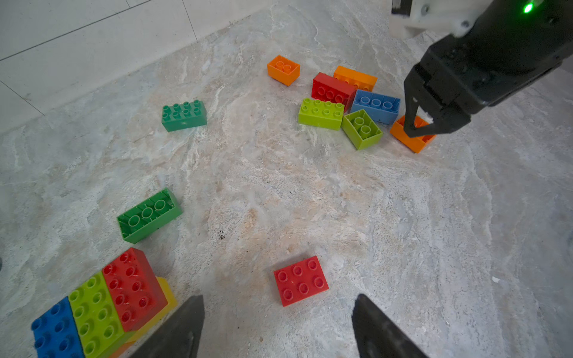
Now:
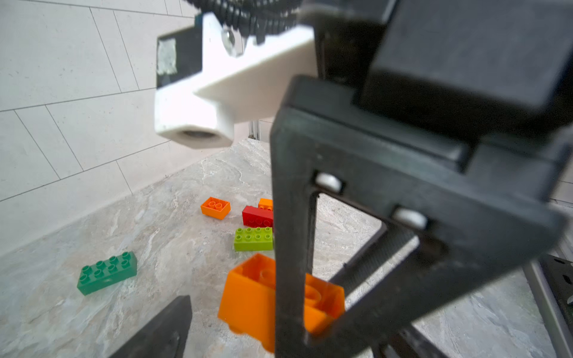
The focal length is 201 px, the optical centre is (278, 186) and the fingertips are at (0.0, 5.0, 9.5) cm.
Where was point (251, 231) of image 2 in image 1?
[320, 104]
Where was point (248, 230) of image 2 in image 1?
[316, 102]
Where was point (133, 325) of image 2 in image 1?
[206, 165]
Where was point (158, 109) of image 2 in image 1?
out of view
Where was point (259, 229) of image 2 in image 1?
[329, 104]
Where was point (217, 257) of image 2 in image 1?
[279, 125]
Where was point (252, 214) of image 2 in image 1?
[325, 84]
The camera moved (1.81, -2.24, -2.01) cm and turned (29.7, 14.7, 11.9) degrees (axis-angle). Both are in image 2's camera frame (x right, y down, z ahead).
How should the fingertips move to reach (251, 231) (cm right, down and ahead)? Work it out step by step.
In image 1: (320, 104)
Lens distortion: small, but non-square pixels can throw off triangulation
Depth ~ 32.9 cm
Right of the camera ~ -4.5 cm
Down from the camera ~ 6.8 cm
Offset = (right, down, depth) - fingertips = (-4.5, 6.8, 32.9) - (0.0, 5.0, 9.5) = (-4.5, 1.8, 23.4) cm
Is that point where the fingertips would close? no
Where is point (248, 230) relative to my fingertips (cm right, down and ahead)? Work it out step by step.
In image 1: (316, 102)
Lens distortion: small, but non-square pixels can throw off triangulation
Depth ~ 33.4 cm
Right of the camera ~ -5.1 cm
Down from the camera ~ 6.8 cm
Offset = (right, down, depth) - fingertips = (-5.1, 6.8, 33.4) - (0.0, 5.0, 9.5) = (-5.1, 1.8, 23.9) cm
Is that point where the fingertips would close? no
